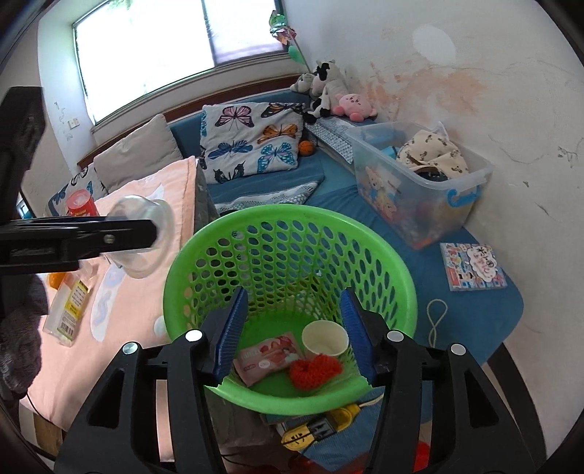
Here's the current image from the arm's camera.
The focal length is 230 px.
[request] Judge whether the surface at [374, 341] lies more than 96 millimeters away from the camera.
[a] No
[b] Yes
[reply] a
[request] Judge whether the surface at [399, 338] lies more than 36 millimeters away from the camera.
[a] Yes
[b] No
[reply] a
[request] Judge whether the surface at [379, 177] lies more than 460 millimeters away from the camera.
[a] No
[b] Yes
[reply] b
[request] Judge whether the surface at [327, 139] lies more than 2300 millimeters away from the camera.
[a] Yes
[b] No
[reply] b
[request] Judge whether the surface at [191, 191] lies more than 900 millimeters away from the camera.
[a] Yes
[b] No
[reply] b
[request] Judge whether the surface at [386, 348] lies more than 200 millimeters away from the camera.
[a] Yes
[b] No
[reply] b
